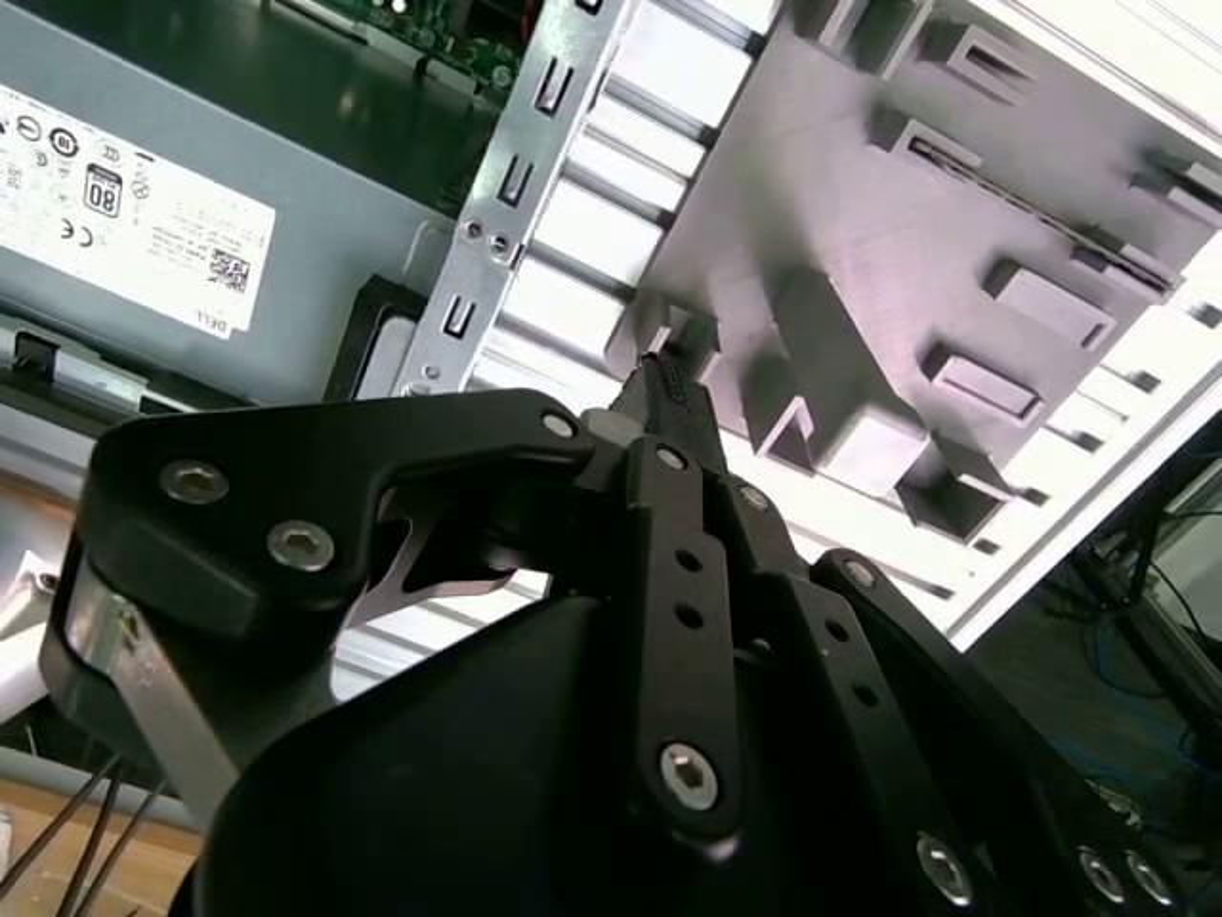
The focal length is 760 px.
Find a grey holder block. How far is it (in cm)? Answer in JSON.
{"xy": [1012, 285], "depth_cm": 33.5}
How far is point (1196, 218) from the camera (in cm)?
32.4
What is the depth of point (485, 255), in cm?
18.3
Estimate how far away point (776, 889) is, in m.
0.067
